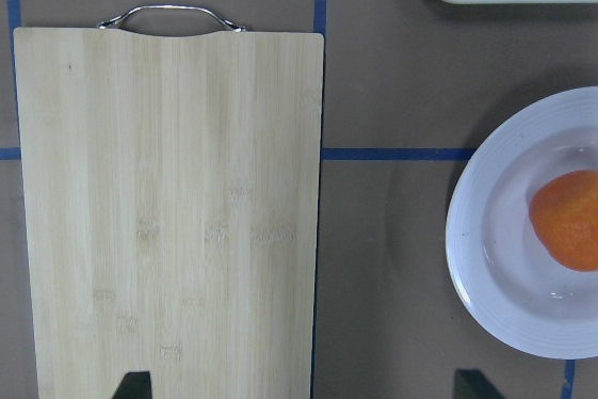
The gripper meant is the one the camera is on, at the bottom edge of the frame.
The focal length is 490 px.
Vertically, in the gripper's view, how far is the orange from the jaws' center line? Roughly is fine.
=> 3 cm up relative to the gripper axis.
does the gripper need to shift left to line up with the white round plate @ (537, 304)
(Y/N)
=> N
Along the tool's pointing axis, how far past the tip is the orange? Roughly is fine.
=> Estimated 23 cm.
Tell me whether the orange is left or right of the end effector.
=> For the orange, it's right.
how far ahead along the gripper direction is the white round plate @ (537, 304)
Roughly is fine.
=> 26 cm or so.
